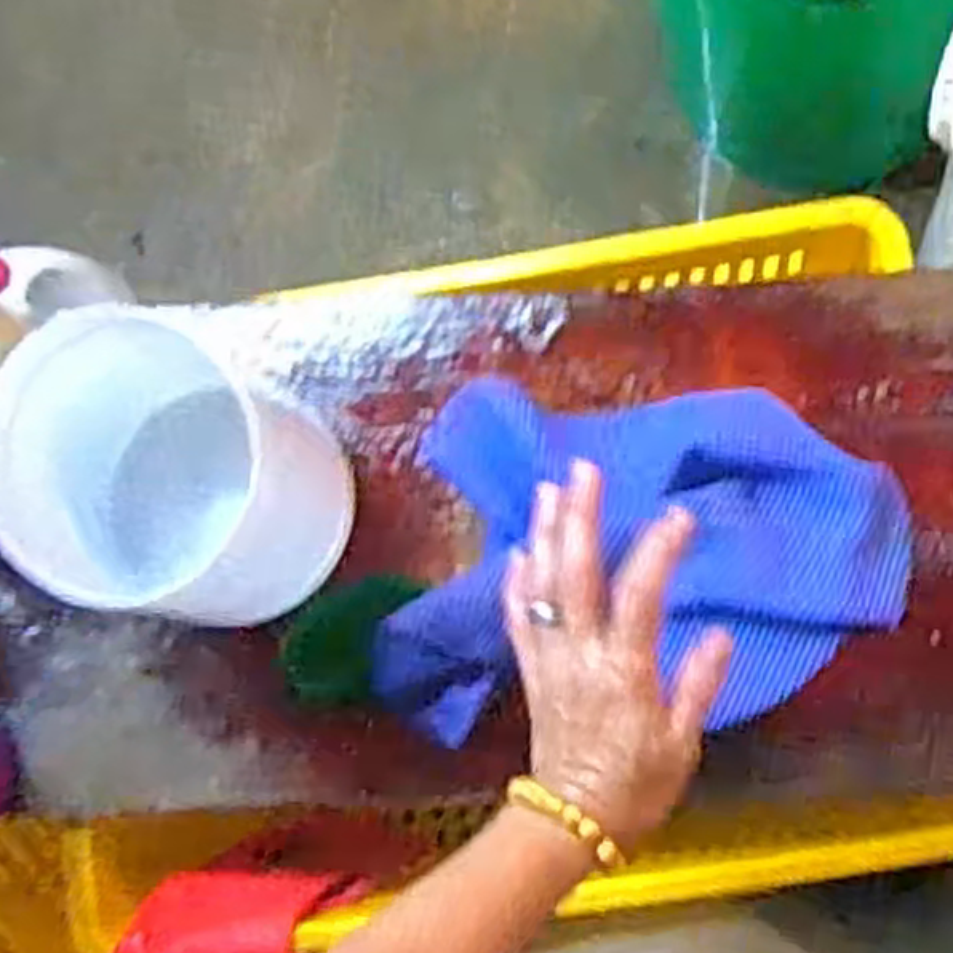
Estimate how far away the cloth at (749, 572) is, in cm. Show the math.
Endpoints: (381, 622), (899, 622)
True span: about 30.5 cm
Apparent span = 899 - 381 = 518 px
Focal length: about 1220 px
Distance from the camera = focal length * true span / apparent span = 1220 * 30.5 / 518 = 71.8 cm
